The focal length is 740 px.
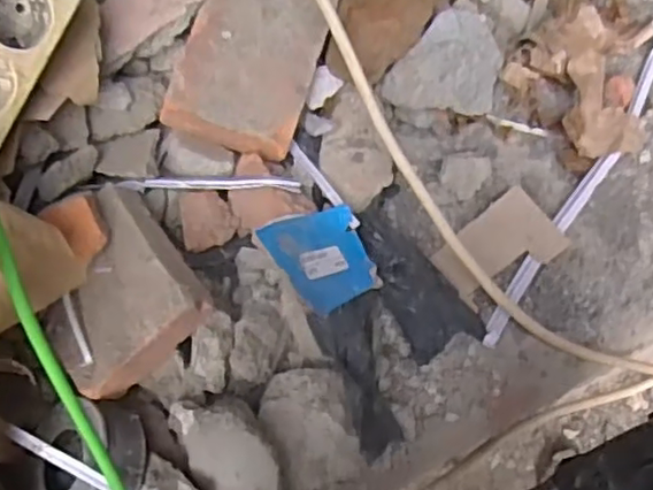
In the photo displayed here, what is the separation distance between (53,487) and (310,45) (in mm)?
371

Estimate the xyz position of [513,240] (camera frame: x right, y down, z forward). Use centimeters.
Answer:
(15.1, -0.3, 58.9)

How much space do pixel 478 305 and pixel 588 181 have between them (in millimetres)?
145

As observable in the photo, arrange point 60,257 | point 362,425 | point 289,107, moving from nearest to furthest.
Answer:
point 60,257
point 362,425
point 289,107

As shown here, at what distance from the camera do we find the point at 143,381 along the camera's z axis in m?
0.52

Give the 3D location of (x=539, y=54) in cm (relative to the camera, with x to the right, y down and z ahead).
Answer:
(17.5, -15.5, 60.3)

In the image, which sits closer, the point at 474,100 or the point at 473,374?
the point at 473,374

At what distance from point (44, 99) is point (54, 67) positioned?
0.074 ft

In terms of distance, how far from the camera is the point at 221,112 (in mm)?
558

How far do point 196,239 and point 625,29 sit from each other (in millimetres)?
415

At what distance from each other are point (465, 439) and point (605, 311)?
15.5cm

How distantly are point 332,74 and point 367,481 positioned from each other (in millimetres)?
321

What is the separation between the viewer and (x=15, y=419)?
1.644 feet

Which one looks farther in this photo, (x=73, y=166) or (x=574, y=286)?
(x=574, y=286)

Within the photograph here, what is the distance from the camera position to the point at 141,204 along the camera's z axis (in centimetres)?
54.2

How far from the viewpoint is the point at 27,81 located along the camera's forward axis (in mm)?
437

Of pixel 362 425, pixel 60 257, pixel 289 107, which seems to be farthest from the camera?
pixel 289 107

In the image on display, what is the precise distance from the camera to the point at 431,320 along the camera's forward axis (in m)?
0.56

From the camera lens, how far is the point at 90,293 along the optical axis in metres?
0.50

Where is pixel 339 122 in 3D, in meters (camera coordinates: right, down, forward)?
(0.012, -0.099, 0.605)

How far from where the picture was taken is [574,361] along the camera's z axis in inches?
22.57

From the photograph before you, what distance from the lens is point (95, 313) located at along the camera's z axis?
49.8cm
